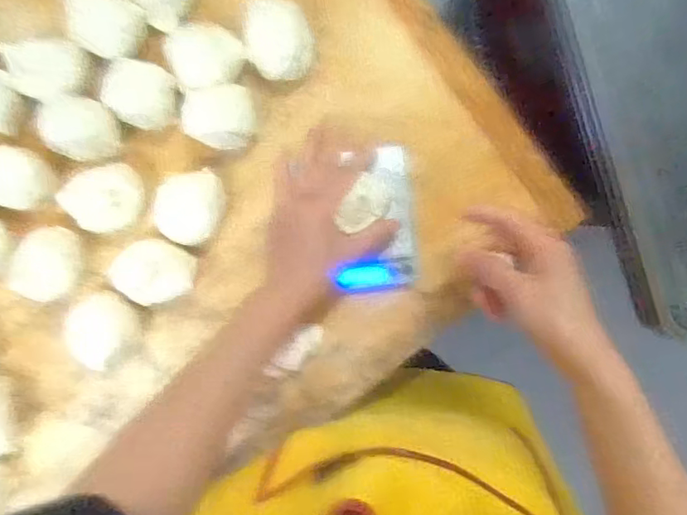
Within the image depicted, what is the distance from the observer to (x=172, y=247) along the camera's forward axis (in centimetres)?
47.4

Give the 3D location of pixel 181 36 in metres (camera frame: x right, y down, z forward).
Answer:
(-0.139, -0.190, 0.460)

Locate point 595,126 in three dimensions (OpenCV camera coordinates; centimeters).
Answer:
(23.9, -12.4, 50.8)

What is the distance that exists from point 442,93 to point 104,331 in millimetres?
371

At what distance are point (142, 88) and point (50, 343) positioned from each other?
0.245 m

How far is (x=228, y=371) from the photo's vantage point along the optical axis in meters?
0.372

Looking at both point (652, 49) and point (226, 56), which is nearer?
point (226, 56)

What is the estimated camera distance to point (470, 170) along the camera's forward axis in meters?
0.505

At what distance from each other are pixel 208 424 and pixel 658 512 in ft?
0.940

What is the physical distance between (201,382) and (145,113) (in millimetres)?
242

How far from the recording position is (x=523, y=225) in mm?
392

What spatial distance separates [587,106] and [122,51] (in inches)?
16.66

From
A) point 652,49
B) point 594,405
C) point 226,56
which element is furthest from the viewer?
point 652,49

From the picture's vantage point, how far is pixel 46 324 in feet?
1.619

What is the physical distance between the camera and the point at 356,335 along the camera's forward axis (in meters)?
0.504

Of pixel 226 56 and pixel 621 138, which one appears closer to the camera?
pixel 226 56

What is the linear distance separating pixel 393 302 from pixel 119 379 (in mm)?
257

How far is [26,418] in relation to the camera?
0.502 metres

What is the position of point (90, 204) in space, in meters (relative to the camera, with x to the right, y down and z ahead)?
(-0.215, -0.045, 0.460)

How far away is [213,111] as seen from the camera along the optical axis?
1.500ft

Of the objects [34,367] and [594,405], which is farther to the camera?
[34,367]

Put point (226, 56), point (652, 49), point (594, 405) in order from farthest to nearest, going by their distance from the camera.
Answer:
point (652, 49) → point (226, 56) → point (594, 405)

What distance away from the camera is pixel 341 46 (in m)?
0.488
